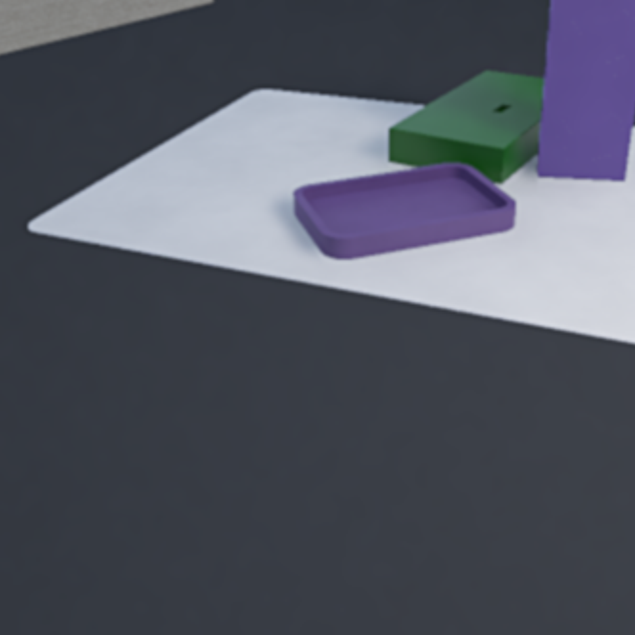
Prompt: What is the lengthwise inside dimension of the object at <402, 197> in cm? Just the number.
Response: 11

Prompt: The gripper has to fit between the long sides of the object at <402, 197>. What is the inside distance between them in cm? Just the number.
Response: 7

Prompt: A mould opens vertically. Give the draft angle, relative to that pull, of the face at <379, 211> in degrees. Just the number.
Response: 90

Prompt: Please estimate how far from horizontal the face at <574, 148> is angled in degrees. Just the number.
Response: 90

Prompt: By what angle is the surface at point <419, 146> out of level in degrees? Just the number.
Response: 90

